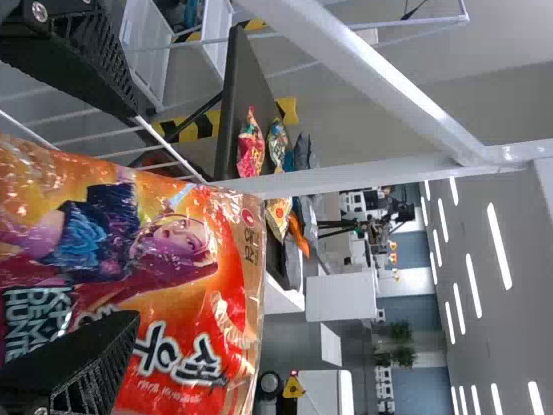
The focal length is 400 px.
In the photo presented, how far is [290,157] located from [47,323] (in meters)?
1.46

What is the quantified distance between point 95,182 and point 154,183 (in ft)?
0.11

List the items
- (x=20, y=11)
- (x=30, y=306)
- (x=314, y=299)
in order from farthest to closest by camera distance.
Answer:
(x=314, y=299) > (x=30, y=306) > (x=20, y=11)

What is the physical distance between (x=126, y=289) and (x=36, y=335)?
48 millimetres

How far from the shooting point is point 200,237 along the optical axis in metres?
0.25

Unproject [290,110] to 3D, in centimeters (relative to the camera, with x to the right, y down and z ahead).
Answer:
(6.8, -46.5, 188.8)

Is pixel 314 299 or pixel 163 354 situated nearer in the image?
pixel 163 354

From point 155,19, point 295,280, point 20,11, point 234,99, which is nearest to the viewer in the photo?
point 20,11

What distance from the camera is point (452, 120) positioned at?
24.1cm

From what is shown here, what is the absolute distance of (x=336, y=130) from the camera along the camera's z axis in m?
1.98

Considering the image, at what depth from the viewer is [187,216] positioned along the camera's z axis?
0.828 ft

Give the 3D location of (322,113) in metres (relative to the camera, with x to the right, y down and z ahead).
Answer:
(0.234, -0.478, 1.998)

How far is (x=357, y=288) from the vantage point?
509.7cm

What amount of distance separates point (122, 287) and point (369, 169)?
18.6 centimetres

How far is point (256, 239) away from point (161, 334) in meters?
0.09

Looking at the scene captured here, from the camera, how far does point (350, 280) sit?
512.6cm

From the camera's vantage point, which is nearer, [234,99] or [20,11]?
[20,11]

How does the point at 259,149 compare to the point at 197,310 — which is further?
the point at 259,149

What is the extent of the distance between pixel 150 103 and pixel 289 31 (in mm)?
2138

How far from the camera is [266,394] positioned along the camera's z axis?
3.10 m

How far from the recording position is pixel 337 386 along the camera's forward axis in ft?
9.75

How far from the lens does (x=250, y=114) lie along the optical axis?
4.191 feet

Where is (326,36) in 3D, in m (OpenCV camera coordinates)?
(0.022, -0.076, 0.173)
